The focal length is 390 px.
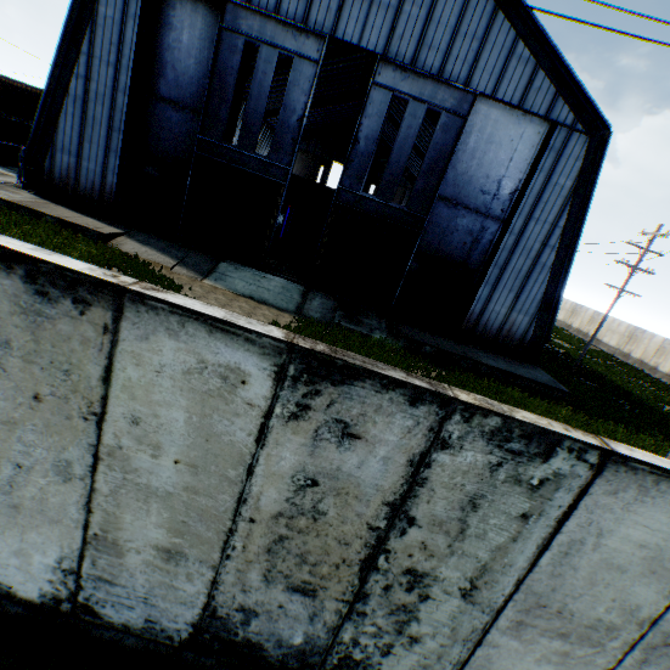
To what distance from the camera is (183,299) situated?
2.78 meters

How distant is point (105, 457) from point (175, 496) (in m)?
0.65

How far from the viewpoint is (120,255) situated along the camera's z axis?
1603 cm

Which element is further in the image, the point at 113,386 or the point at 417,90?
the point at 417,90

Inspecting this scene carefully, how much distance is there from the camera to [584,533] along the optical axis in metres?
3.10

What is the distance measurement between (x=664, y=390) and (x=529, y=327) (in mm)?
19256

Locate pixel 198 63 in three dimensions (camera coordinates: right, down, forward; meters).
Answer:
(-6.27, -12.38, 18.13)

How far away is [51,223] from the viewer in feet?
53.3

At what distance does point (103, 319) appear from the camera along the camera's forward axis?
2.72 metres

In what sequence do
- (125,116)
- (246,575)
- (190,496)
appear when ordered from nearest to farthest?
(190,496)
(246,575)
(125,116)

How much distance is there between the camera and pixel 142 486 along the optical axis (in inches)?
123

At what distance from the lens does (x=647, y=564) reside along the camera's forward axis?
317cm

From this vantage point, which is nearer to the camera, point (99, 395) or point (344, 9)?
point (99, 395)

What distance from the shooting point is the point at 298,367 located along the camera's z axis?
278 centimetres

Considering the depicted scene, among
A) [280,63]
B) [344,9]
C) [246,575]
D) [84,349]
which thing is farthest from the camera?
[280,63]

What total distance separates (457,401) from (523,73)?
20.1m

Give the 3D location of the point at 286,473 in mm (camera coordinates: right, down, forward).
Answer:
(-388, 1110, 3041)

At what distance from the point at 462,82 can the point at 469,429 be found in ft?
63.6

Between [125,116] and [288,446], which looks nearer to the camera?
[288,446]

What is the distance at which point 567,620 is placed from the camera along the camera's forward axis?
3.38m

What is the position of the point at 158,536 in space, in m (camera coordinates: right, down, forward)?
(-1.54, 1.77, 3.28)

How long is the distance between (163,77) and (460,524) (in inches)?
875

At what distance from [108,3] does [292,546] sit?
2334 cm
